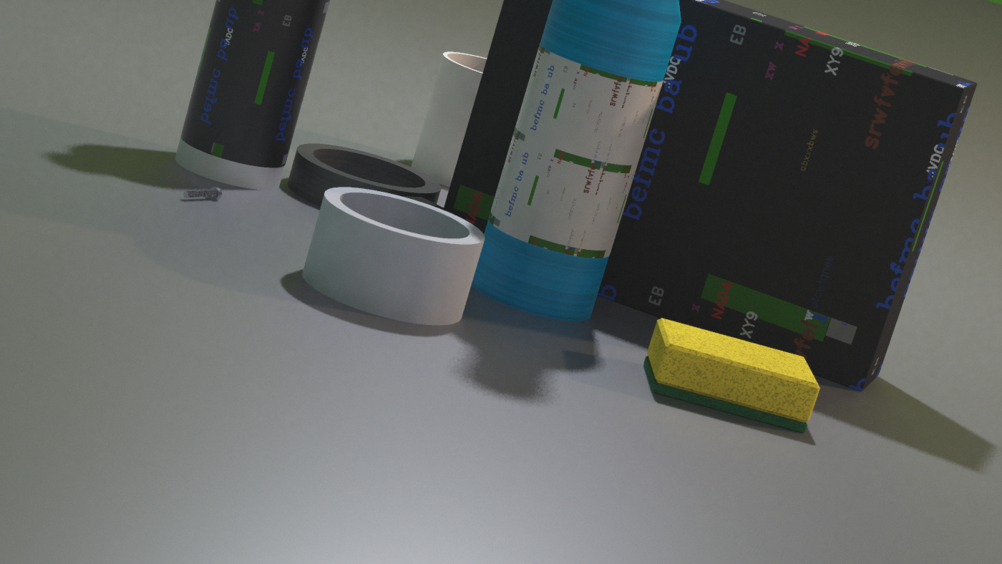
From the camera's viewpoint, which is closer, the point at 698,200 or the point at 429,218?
the point at 429,218

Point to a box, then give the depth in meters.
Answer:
[756, 180], 1.491 meters

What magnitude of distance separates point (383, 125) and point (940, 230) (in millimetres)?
554

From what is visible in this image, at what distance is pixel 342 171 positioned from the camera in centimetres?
162.5

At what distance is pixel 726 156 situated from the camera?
1.495 metres

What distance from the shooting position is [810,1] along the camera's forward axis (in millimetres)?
3946

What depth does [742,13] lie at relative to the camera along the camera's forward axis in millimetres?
1492

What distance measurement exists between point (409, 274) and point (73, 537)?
0.447m

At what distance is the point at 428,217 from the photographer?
4.628 ft

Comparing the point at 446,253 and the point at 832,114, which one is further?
the point at 832,114

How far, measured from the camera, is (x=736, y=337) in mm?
1509

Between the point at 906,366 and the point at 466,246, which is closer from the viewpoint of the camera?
the point at 466,246

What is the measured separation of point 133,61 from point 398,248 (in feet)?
1.877

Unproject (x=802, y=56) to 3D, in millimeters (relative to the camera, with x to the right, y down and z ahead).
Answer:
(182, -136, 1472)

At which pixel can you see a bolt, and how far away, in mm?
(210, 193), 1482 mm

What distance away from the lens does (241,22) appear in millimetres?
1517

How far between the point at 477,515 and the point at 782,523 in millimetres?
188

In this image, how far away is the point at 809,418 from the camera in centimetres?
135.5

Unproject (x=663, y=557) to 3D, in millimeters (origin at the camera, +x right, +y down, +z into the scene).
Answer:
(72, 123, 1085)
